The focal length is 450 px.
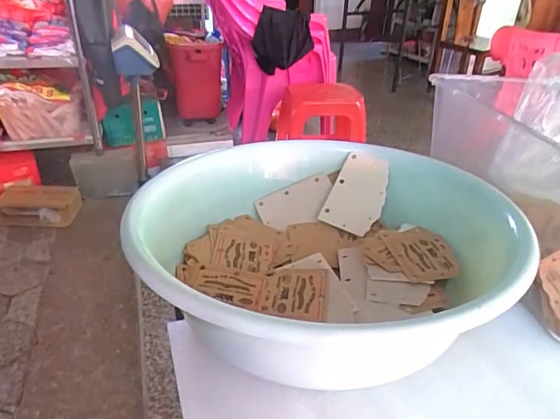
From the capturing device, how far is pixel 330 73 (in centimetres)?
235.2

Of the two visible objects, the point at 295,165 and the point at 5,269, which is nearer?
the point at 295,165

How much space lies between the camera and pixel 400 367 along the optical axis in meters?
0.283

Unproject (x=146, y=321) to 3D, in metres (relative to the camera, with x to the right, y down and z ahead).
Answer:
(-0.426, 0.357, 1.421)

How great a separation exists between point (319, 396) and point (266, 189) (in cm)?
24.5

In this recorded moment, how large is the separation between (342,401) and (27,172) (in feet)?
6.794

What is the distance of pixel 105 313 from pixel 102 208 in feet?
2.159

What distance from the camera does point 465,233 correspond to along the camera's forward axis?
15.29 inches

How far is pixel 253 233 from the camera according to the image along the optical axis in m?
0.444

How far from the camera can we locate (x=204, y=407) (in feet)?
0.985

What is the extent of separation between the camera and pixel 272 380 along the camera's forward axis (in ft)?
0.989

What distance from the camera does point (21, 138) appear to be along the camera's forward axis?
186.1cm

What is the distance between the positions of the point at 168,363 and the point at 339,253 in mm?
1009

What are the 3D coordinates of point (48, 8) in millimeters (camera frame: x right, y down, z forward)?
(-944, -820, 1820)

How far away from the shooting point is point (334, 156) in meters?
0.488

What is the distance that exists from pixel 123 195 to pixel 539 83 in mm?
1858

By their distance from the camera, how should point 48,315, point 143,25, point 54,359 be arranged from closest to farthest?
point 54,359 < point 48,315 < point 143,25

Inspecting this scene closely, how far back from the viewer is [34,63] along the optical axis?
5.859ft

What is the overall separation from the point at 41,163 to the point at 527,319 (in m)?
2.136

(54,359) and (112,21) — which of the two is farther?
(112,21)

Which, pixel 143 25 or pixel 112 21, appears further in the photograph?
pixel 143 25

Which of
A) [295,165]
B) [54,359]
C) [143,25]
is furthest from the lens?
[143,25]

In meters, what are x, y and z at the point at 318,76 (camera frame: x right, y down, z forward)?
(0.187, -0.654, 2.188)
